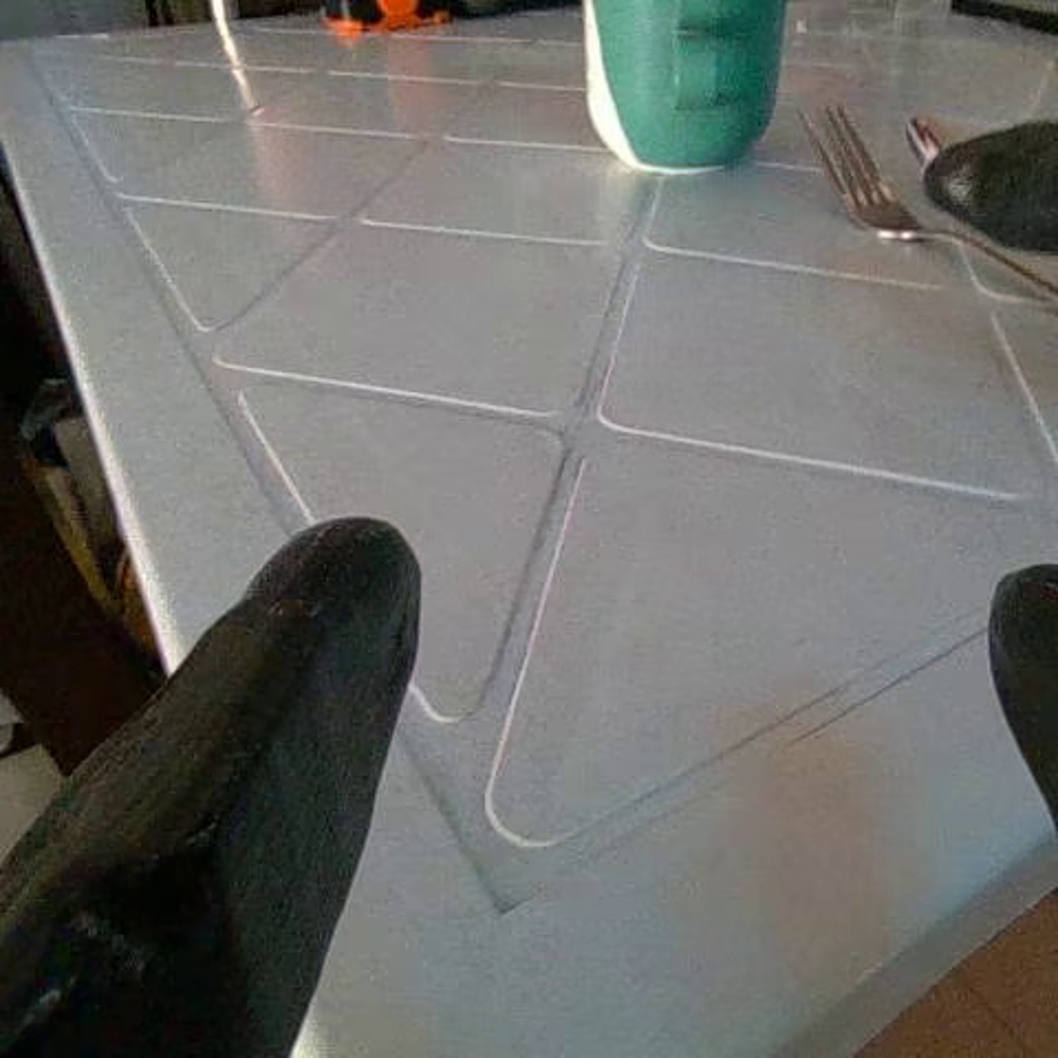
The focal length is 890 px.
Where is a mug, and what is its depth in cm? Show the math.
Location: (684, 78)
Endpoints: (587, 87), (776, 87)
Size in the image = 776 - 587 = 189 px
Physical size: about 7.3 cm
Distance = focal length * physical size / size in the image = 890 * 7.3 / 189 = 34.4 cm
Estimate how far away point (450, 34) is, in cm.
58.8
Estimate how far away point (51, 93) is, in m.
0.47
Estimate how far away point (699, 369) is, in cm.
23.1
